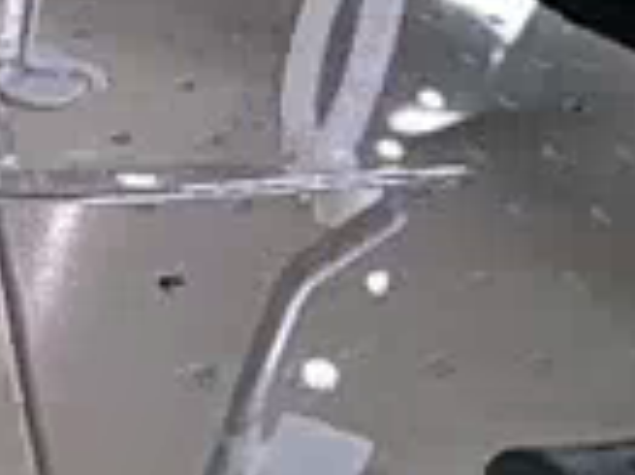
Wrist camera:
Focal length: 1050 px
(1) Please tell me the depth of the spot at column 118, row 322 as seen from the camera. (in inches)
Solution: 9.5 in.
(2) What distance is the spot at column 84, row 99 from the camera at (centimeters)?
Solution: 30.4 cm.
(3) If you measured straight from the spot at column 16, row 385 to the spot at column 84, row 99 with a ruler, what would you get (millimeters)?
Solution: 115 mm.
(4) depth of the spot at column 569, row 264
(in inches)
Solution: 12.6 in.
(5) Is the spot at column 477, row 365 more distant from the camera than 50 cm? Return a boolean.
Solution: False
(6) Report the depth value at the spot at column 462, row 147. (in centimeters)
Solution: 35.3 cm.
